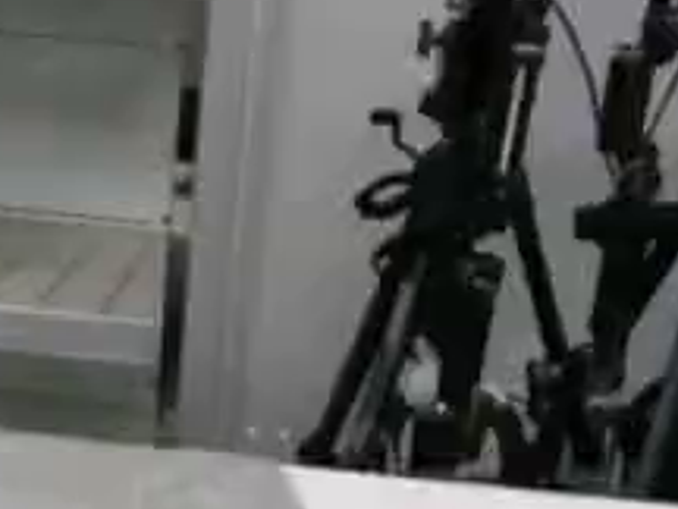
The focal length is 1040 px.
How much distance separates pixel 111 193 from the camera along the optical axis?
1237mm

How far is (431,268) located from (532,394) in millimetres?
220

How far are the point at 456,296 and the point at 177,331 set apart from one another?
9.75 inches

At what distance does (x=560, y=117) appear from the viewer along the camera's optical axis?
1.380m

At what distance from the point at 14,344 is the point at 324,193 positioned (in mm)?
580

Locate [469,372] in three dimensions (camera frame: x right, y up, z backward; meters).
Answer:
(0.109, -0.102, -0.908)

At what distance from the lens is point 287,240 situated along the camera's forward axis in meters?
1.346

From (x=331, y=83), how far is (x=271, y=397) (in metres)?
0.413

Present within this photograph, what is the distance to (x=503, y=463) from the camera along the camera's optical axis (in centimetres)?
102.3

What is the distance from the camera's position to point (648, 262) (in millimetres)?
1009

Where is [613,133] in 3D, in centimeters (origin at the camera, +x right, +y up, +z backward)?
(24.0, 10.4, -97.0)

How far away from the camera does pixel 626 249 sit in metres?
0.983

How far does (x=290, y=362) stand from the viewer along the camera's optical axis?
136.4 cm

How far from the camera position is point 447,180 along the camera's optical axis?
0.944 m

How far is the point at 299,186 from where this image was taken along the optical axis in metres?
1.357

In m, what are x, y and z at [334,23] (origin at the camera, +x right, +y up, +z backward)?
(-0.011, 0.288, -1.351)
